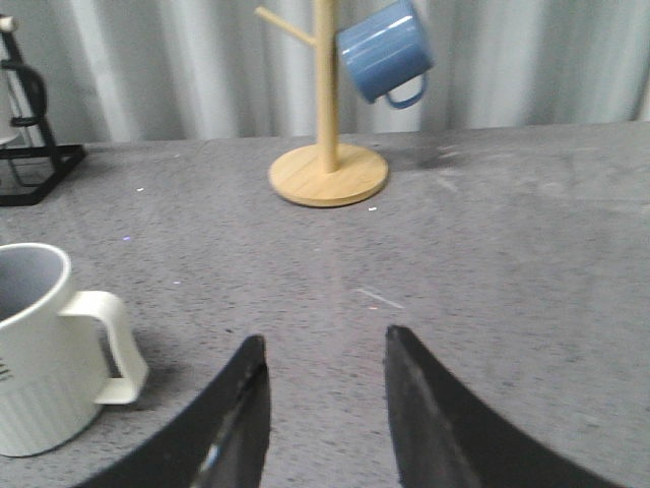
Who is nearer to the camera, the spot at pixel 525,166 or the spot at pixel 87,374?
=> the spot at pixel 87,374
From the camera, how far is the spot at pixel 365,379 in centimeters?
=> approx. 30.5 cm
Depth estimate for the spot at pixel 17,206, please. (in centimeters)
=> approx. 52.7 cm
